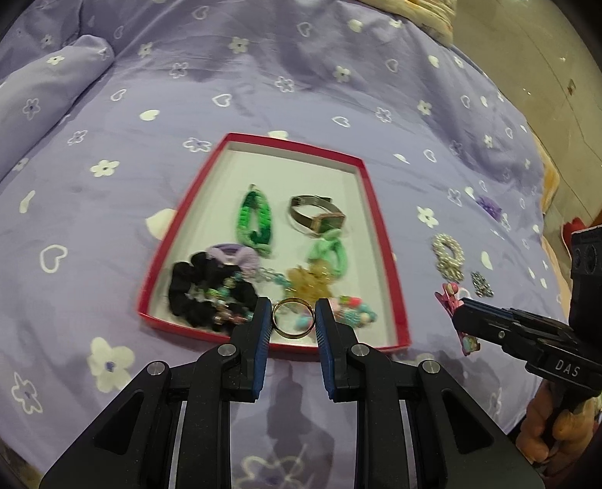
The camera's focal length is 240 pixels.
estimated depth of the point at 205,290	0.168 m
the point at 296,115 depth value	0.411 m
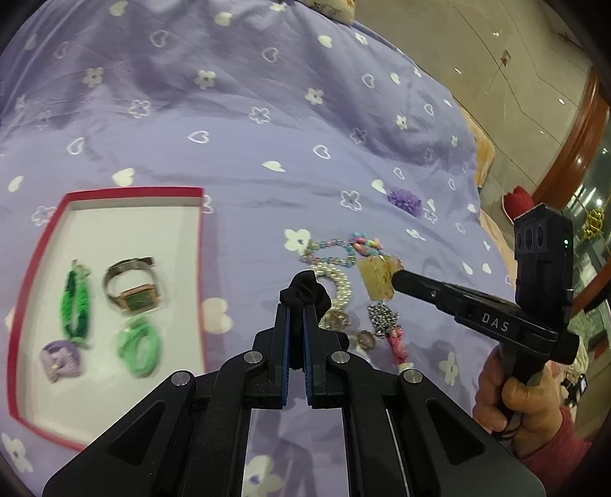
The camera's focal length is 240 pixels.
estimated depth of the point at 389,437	0.043 m
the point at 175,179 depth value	0.300 m
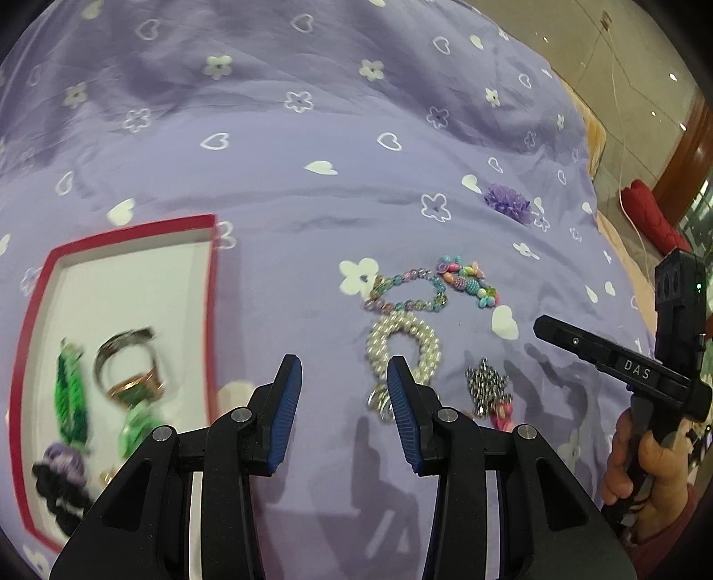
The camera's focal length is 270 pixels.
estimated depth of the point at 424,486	0.142 m
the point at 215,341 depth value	0.178 m
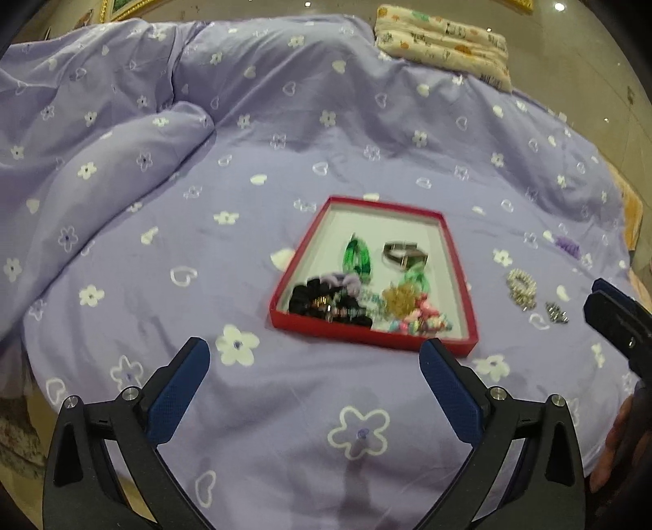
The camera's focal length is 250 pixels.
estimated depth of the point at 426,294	0.266 m
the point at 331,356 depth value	0.214 m
